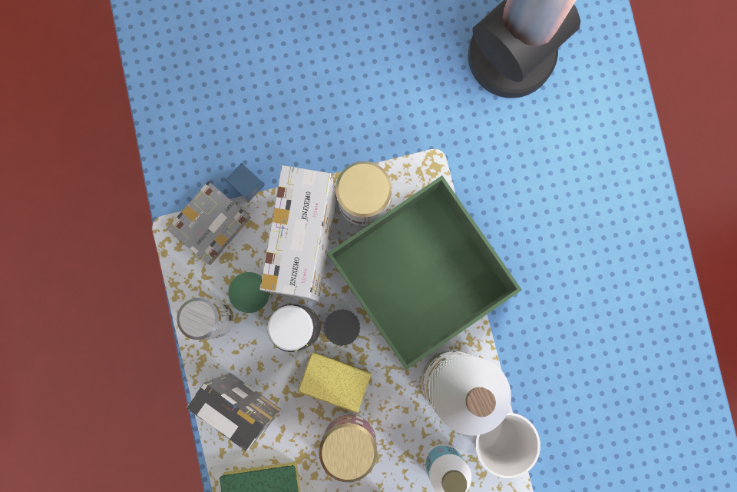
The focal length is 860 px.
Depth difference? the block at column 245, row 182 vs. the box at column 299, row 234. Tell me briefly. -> 16.6 cm, approximately.
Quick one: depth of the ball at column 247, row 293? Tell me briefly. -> About 116.4 cm from the camera.
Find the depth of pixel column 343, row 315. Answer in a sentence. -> Pixel column 343, row 315 sits about 119.6 cm away.
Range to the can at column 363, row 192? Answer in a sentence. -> I'd say 112.2 cm.
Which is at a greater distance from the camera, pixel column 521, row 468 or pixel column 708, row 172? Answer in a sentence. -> Pixel column 708, row 172 is further.
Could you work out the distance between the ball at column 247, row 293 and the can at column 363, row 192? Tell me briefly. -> Close to 21.0 cm.
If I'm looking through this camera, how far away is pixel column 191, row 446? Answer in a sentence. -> It's roughly 211.8 cm from the lens.
